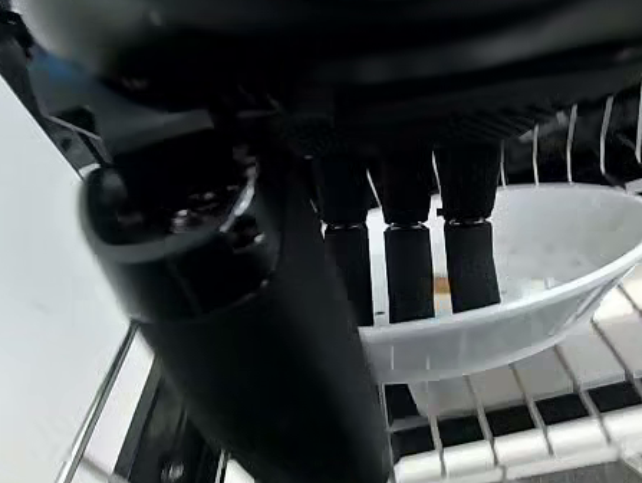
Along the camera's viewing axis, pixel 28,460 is 42.5 centimetres out.
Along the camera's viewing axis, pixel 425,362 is 11.0 centimetres out.
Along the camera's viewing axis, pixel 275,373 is 6.5 centimetres out.
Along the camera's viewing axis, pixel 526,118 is 6.5 centimetres out.
